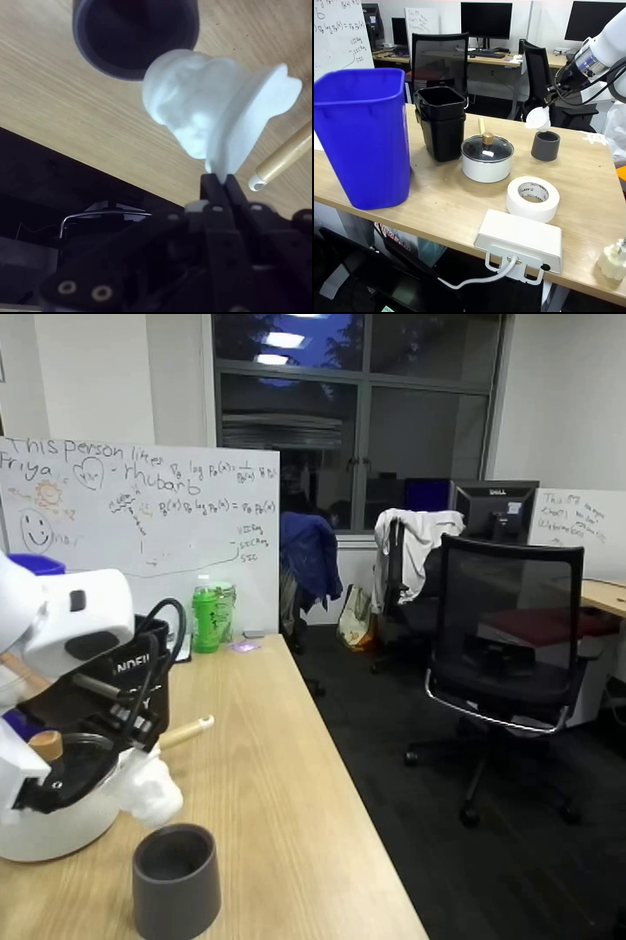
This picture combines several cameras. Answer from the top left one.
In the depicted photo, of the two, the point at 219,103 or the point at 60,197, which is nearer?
the point at 219,103

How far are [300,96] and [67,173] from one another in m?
1.787

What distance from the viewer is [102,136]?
0.461 metres

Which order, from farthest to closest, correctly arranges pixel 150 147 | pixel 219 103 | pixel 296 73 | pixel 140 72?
1. pixel 150 147
2. pixel 296 73
3. pixel 140 72
4. pixel 219 103

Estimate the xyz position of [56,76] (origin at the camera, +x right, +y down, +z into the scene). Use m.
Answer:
(-0.112, -0.089, 0.360)

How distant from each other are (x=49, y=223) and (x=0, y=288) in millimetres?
648

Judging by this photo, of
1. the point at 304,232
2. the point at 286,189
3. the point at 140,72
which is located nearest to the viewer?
the point at 304,232

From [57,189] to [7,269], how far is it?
110.7 cm

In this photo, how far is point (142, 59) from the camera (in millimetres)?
245

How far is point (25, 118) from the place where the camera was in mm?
419

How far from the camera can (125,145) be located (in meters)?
0.483

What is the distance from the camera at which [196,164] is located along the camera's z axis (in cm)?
54.3

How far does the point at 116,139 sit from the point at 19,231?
2.734 metres

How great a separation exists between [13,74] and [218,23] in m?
0.226

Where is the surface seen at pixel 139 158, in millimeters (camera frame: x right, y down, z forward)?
(-26, 4, 515)

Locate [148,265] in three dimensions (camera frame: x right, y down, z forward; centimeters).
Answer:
(-0.3, 3.7, 10.9)

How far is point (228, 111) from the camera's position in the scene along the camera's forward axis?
17.0cm

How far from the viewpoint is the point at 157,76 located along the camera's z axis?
0.193 meters

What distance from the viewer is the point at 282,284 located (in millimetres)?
89

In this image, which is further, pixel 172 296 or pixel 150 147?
pixel 150 147

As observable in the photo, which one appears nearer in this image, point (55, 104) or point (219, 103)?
point (219, 103)

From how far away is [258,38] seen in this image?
1.077 feet

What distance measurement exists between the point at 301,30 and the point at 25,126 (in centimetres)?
35.4
